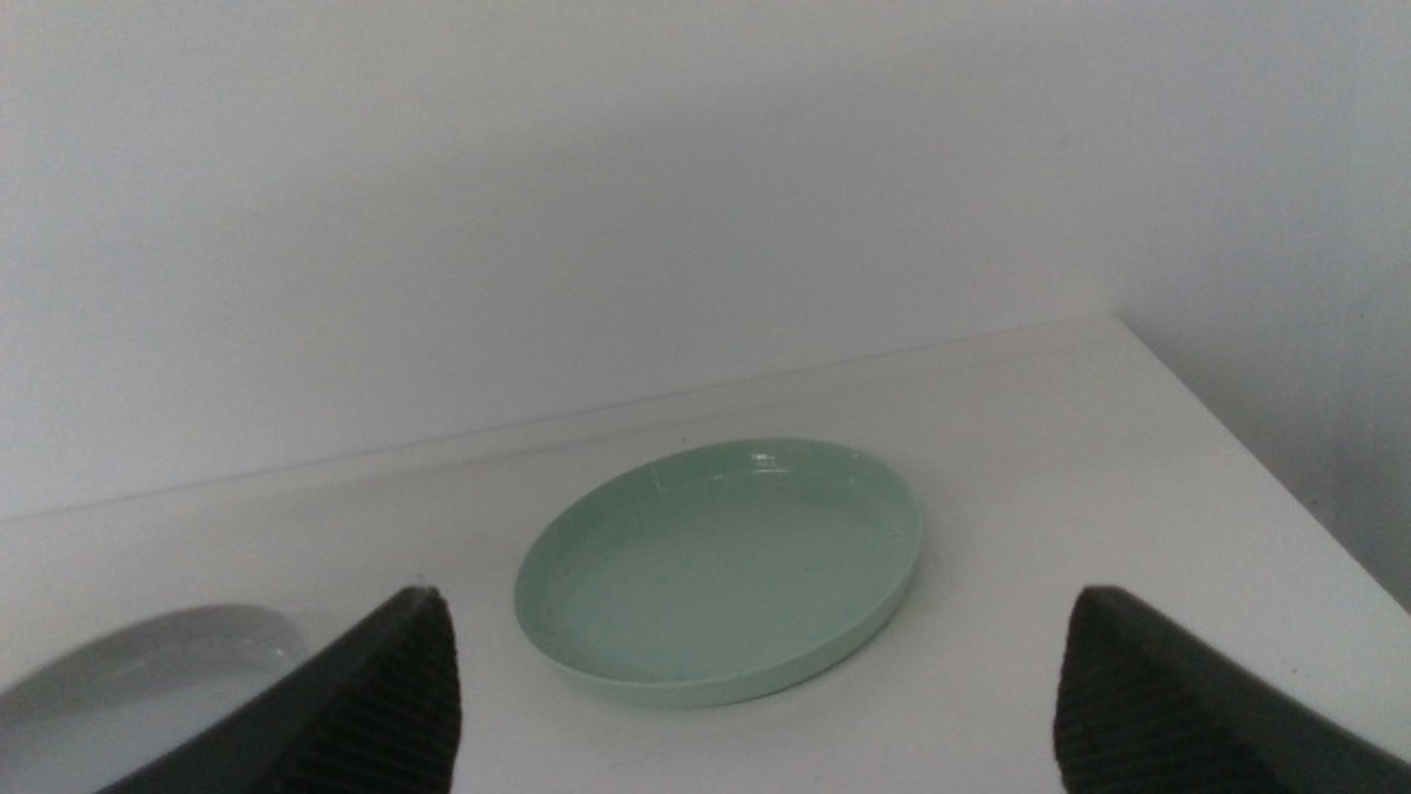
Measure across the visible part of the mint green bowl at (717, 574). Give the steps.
Physical size ≈ 17.9 cm
Edge pixels: (522, 628), (920, 520)
Apparent size = √((920 - 522)² + (628 - 520)²) = 412 px
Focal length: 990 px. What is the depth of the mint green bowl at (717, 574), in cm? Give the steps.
Distance from the camera = focal length × physical size / apparent size = 990 × 17.9 / 412 = 43.0 cm
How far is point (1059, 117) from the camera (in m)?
0.57
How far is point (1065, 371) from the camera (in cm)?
57.0
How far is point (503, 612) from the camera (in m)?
0.47
